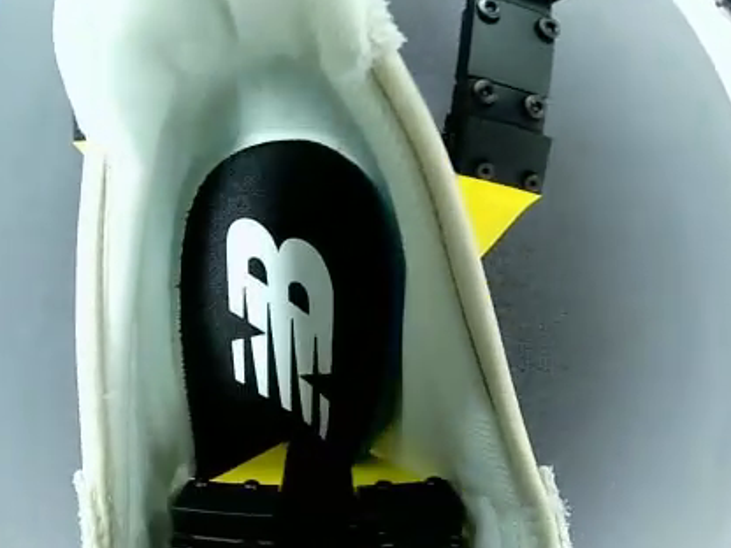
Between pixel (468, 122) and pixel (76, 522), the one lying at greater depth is pixel (76, 522).
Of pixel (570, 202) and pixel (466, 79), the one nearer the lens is pixel (466, 79).
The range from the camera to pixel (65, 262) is 13.3cm.
